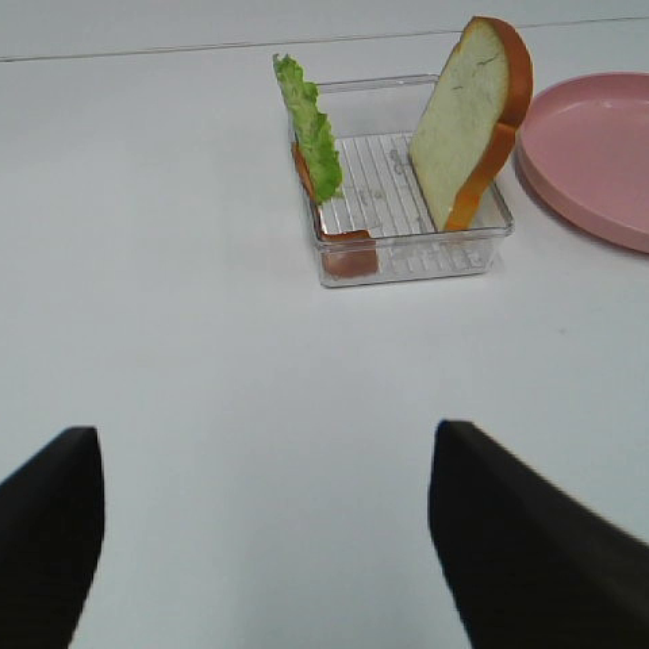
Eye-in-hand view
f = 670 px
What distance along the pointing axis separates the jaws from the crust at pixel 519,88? roughly 0.330 metres
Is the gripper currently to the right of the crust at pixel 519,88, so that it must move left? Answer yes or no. no
